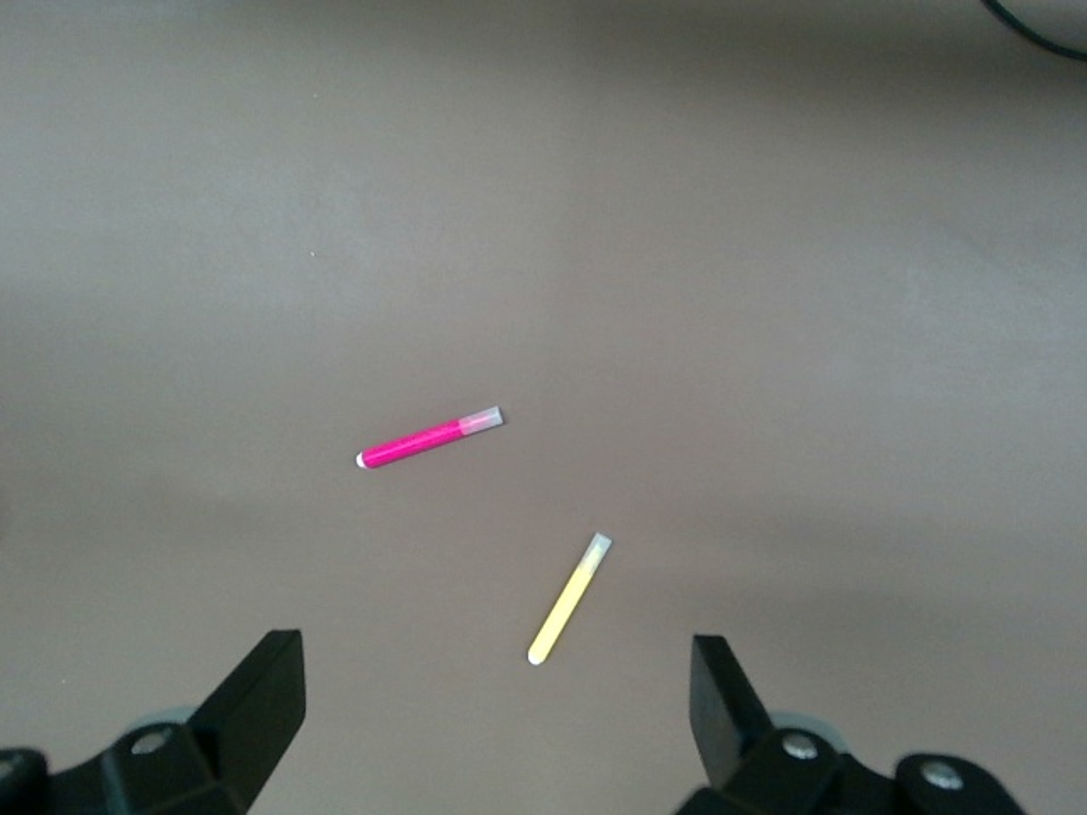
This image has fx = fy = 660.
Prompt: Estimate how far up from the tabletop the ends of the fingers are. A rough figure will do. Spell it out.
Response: Forty-one centimetres.

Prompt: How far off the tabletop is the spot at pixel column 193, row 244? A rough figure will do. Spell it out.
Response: Zero centimetres.

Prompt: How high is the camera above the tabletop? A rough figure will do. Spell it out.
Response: Fifty-seven centimetres.

